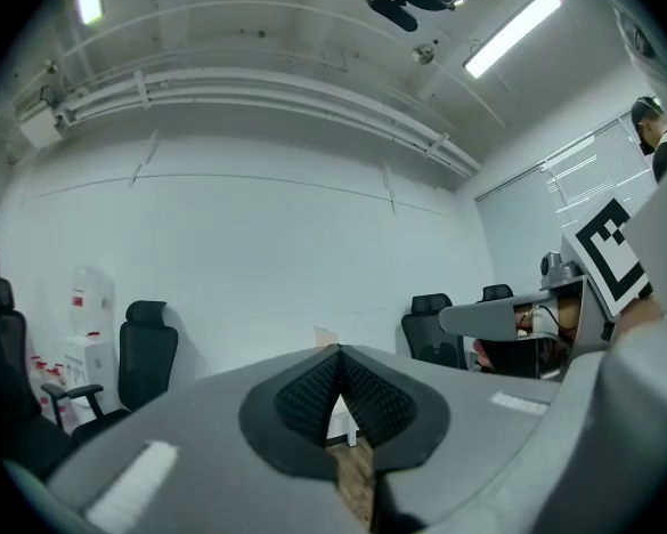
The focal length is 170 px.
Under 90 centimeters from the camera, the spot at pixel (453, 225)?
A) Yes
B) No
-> B
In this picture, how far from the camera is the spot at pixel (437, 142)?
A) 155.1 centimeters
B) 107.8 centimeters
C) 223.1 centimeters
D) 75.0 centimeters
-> A
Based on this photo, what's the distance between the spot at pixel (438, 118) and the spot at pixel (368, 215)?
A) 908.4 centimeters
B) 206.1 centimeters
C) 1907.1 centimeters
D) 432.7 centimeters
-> B
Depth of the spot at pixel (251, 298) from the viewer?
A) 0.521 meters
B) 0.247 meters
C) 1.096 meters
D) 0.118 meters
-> C
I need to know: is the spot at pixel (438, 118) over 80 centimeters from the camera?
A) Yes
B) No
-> A
